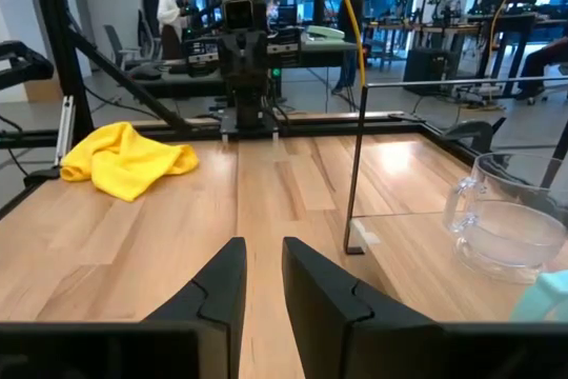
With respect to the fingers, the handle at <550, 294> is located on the right.
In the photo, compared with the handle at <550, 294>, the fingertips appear higher.
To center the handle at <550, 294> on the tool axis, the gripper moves 6.6 inches to the right and 2.6 inches down.
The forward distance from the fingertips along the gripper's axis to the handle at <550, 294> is 2.5 inches.
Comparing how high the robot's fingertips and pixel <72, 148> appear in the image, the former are lower.
